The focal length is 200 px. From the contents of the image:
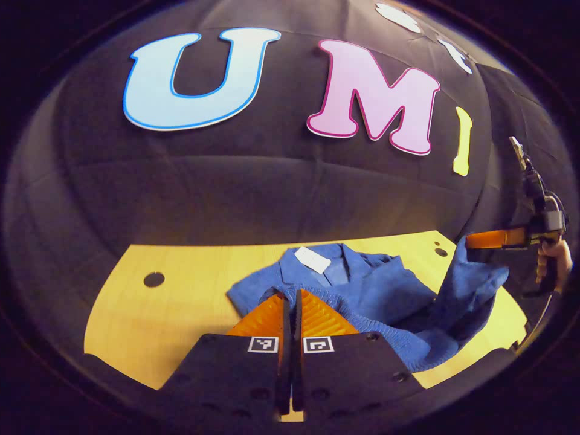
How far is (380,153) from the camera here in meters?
0.396

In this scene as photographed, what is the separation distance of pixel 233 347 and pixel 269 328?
29 mm

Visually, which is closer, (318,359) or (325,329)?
(318,359)

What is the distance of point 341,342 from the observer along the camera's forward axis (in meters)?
0.063

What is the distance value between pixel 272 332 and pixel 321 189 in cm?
39.2

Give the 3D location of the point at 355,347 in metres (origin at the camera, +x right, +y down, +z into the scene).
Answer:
(0.027, 0.060, 0.058)

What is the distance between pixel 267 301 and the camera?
12.2 centimetres

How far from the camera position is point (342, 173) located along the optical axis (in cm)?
42.0

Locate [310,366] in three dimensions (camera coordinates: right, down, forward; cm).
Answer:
(0.7, 6.0, 4.9)

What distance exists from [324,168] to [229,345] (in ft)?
1.319

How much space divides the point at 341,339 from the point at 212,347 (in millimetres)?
56

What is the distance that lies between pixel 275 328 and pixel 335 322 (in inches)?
1.30

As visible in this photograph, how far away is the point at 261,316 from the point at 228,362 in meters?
0.051

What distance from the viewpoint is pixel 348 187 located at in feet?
1.445

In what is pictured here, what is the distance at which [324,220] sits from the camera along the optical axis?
0.486m

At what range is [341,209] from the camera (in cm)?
47.2

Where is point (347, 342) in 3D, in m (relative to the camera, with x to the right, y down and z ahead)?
(0.024, 0.060, 0.063)

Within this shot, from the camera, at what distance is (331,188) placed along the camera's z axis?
0.439 m

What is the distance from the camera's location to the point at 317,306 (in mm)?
110
